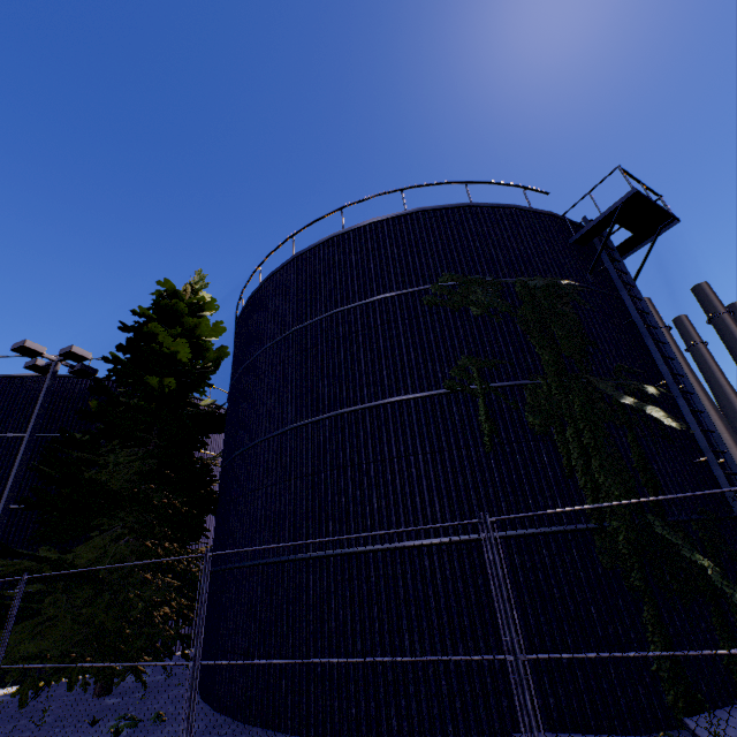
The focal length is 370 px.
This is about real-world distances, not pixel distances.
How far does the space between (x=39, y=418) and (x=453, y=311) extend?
13451mm

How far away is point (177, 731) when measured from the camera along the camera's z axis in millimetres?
7539

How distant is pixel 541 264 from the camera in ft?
34.5

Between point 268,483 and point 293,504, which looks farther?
point 268,483

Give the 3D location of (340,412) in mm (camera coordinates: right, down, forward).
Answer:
(-696, 1094, 9094)

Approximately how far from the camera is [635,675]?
6.01m

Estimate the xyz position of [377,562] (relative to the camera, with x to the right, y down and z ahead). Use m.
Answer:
(0.17, 3.88, 7.37)

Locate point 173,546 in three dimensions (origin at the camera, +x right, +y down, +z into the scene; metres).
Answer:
(-6.62, 6.03, 12.49)

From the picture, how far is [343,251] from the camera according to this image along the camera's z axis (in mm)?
11531

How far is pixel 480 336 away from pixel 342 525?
5.48 metres

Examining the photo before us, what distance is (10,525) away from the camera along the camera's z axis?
1497 cm

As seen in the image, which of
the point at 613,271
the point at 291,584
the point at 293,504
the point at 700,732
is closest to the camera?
the point at 700,732

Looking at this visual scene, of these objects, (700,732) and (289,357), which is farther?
(289,357)

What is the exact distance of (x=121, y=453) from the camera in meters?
13.3

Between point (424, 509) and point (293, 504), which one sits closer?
point (424, 509)

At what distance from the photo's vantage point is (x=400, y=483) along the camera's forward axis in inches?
310

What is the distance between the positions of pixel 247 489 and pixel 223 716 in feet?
15.8

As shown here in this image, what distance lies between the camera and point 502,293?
9781 millimetres

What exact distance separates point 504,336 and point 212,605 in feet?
35.5

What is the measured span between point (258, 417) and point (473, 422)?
626 centimetres

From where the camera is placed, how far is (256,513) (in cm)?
955

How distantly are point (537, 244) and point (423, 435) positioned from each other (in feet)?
22.9

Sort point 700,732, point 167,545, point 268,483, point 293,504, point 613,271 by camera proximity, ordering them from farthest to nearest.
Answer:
point 167,545 > point 613,271 > point 268,483 > point 293,504 > point 700,732
